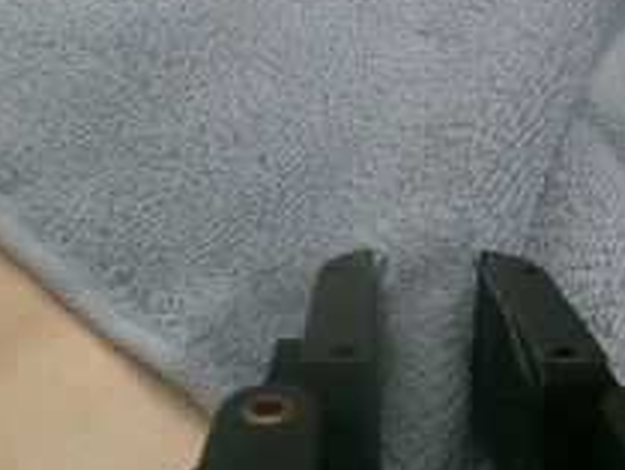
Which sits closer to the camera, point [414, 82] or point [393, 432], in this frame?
Point [393, 432].
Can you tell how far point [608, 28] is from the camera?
Approximately 17.4 centimetres.
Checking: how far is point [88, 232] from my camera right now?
Approximately 12.2 centimetres.
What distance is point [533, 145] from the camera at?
Approximately 13.0 centimetres.
